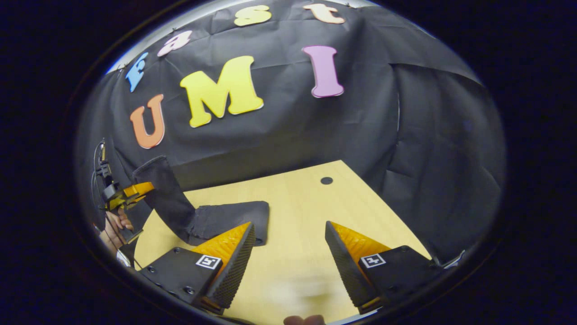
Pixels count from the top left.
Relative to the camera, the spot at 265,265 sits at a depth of 12.2 inches.
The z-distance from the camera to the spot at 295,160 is 29.4 inches.
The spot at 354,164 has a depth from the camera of 31.6 inches.
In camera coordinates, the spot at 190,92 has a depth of 18.9 inches.
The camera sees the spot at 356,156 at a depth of 30.9 inches.
